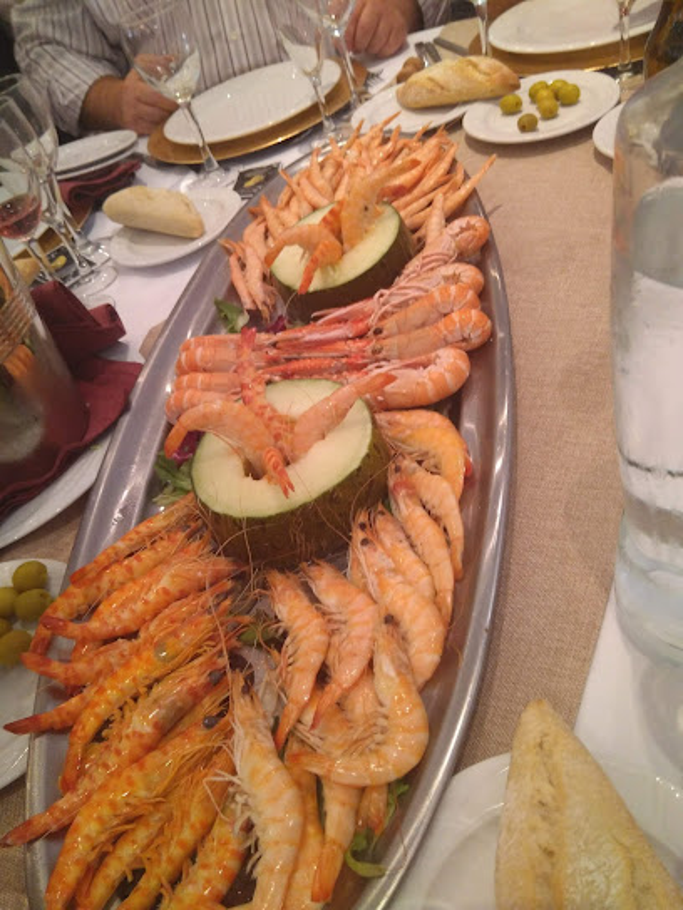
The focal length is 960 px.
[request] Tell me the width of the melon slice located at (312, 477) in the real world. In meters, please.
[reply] 0.146 m
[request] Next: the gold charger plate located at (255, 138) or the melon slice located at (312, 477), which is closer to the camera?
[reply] the melon slice
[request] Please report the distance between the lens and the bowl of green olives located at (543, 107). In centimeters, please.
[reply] 101.6 cm
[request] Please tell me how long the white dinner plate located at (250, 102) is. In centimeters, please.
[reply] 25.9 cm
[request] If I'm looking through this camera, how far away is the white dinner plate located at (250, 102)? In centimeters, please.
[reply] 133.4 cm
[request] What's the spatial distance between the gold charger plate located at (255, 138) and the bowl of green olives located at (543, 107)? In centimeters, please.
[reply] 40.6 cm
